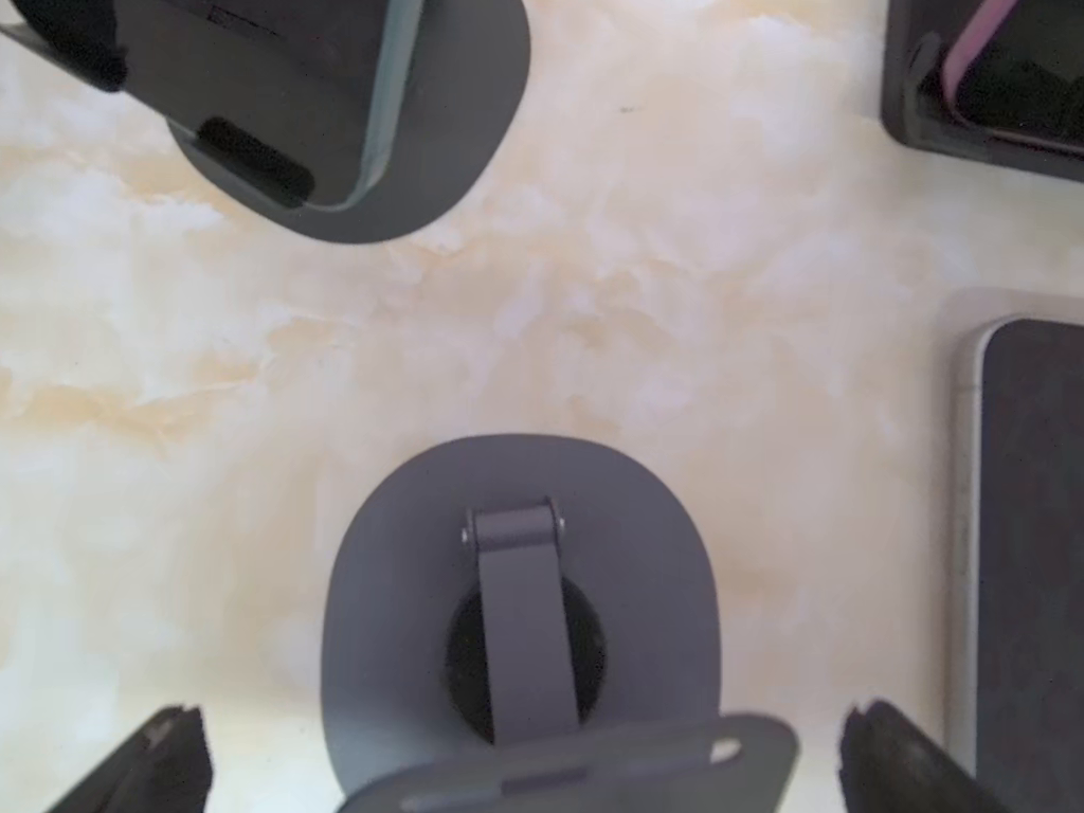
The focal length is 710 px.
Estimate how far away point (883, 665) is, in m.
0.151
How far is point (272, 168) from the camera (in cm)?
11.5
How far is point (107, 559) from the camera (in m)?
0.148
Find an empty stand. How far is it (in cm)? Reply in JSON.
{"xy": [517, 559], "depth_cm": 13.6}
